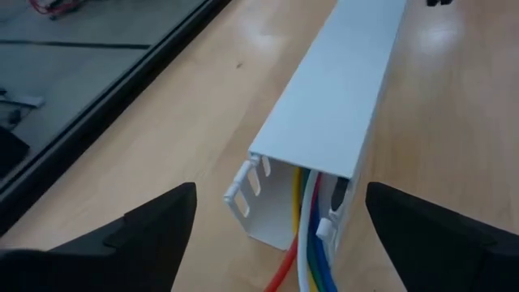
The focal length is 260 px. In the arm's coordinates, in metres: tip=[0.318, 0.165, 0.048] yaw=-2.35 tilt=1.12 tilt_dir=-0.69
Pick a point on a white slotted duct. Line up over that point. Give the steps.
White slotted duct: pixel (336, 97)
Spot straight below the gripper: (295, 237)
Gap right in the picture ≈ 0.030 m
Gap up in the picture ≈ 0.046 m
Picture right, in the arm's axes = (cos(yaw), sin(yaw)) = (cos(-2.35), sin(-2.35)) = (-0.703, -0.711)
Picture up, in the arm's axes = (-sin(yaw), cos(yaw)) = (0.711, -0.703)
Move = gap right × picture right + gap up × picture up = 0.030 × (-0.703, -0.711) + 0.046 × (0.711, -0.703) = (0.012, -0.054) m
New position = tip + move = (0.318, 0.165) + (0.012, -0.054) = (0.330, 0.111) m
Distance to move = √(0.012² + (-0.054)²) = 0.055 m
Lined up before moving (within 0.02 m)? 0.055 ≥ 0.02, so no
